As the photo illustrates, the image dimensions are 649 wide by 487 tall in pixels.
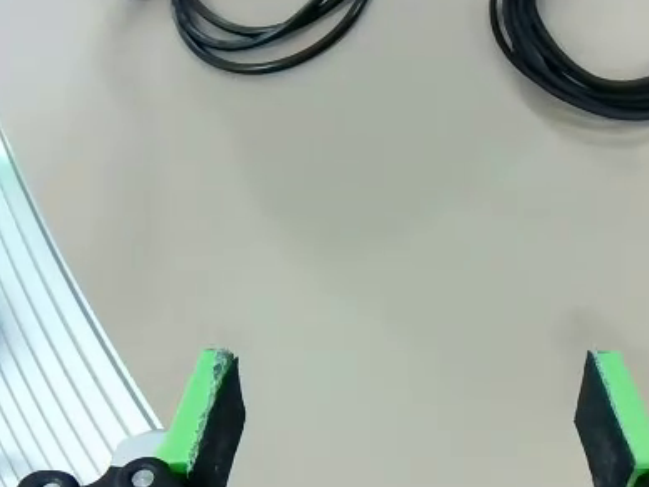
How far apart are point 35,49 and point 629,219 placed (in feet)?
1.530

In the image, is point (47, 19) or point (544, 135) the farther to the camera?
point (47, 19)

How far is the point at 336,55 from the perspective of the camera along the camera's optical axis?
14.18 inches

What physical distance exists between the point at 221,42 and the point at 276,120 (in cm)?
7.1

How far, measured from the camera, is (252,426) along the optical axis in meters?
0.347

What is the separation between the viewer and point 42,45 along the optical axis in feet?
1.490

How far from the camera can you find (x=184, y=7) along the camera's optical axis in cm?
40.0

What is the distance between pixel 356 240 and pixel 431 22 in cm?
13.9

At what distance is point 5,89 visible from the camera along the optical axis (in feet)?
1.518

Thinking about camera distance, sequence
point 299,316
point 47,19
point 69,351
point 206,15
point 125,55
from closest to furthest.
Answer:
point 299,316 → point 206,15 → point 125,55 → point 47,19 → point 69,351

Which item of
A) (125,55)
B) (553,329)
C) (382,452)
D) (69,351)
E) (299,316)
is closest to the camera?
(553,329)

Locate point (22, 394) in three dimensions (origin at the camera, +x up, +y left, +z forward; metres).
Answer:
(-0.163, 0.339, 0.600)

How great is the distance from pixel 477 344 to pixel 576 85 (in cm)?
15.0

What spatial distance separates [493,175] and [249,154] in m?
0.149

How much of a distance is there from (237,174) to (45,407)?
39.2 centimetres

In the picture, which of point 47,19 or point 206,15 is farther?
point 47,19

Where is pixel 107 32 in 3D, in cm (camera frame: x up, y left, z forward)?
(16.2, 17.0, 42.9)

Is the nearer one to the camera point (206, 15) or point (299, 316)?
point (299, 316)

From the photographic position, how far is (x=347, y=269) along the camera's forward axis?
340 millimetres

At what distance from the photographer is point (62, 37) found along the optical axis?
0.447 m

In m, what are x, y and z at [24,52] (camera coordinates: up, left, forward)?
(0.164, 0.263, 0.462)

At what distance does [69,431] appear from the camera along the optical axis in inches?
22.50

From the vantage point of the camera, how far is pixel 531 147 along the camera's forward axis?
314 millimetres
